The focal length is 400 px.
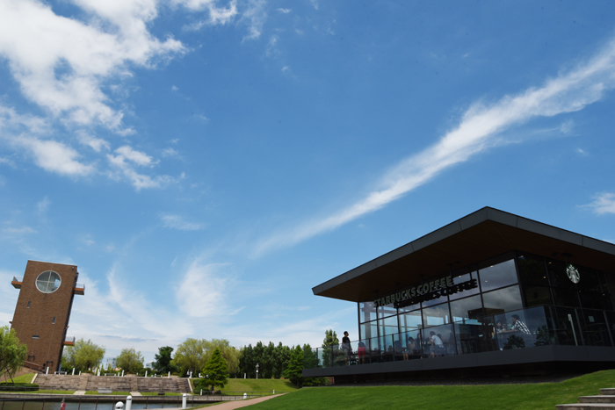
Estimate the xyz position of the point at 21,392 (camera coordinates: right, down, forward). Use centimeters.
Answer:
(-2413, 1587, 3372)

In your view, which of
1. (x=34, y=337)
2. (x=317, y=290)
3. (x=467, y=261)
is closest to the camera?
(x=467, y=261)

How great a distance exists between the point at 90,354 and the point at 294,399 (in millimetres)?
67963

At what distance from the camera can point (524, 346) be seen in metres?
12.3

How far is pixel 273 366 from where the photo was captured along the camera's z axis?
76.3 m

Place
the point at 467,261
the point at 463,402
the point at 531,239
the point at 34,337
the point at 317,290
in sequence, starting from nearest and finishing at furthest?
the point at 463,402 < the point at 531,239 < the point at 467,261 < the point at 317,290 < the point at 34,337

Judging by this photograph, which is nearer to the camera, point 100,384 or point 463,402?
point 463,402

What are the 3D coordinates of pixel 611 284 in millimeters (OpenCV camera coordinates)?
(13686, 3605, 18016)

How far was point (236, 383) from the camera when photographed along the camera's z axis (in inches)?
2235

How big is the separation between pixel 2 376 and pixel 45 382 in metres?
4.45

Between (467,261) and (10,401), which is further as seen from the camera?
(10,401)

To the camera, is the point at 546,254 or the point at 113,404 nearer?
the point at 546,254

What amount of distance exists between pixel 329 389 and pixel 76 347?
239ft

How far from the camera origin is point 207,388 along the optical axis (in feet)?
162

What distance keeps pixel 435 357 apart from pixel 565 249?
639 cm

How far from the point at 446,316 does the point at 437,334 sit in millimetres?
2736

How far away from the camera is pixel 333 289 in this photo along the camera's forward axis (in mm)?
22766

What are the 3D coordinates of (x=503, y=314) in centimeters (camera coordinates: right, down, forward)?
(641, 358, 1304)

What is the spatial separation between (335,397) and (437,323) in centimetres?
585

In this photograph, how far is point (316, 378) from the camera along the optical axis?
55.3 m

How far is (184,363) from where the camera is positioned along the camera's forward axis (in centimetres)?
6925

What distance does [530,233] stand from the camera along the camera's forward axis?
44.4 feet

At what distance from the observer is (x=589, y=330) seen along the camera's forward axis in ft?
42.0
